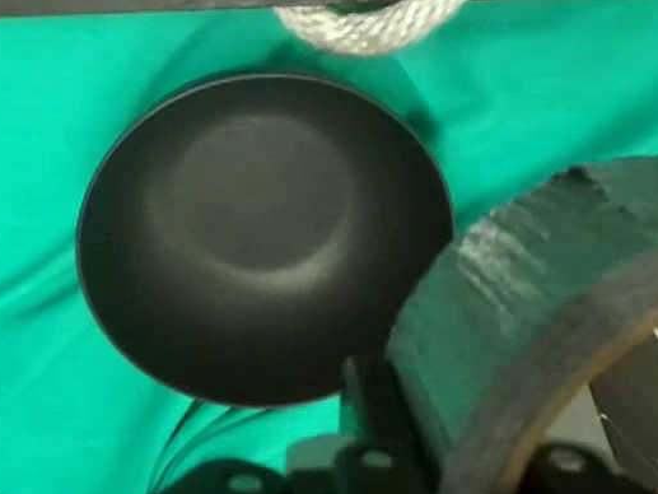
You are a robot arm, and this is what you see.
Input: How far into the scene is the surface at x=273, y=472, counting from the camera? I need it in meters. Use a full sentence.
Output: From the lens, the surface at x=273, y=472 is about 0.121 meters away.
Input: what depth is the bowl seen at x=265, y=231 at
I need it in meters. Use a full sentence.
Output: The bowl seen at x=265, y=231 is at a depth of 0.470 meters.
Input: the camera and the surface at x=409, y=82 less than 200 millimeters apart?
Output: no
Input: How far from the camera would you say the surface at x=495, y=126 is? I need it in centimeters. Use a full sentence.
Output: In camera coordinates, the surface at x=495, y=126 has a depth of 46.0 centimeters.
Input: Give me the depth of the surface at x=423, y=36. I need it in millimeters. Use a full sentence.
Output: Seen from the camera, the surface at x=423, y=36 lies at a depth of 394 millimeters.
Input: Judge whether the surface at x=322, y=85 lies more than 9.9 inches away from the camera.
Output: yes
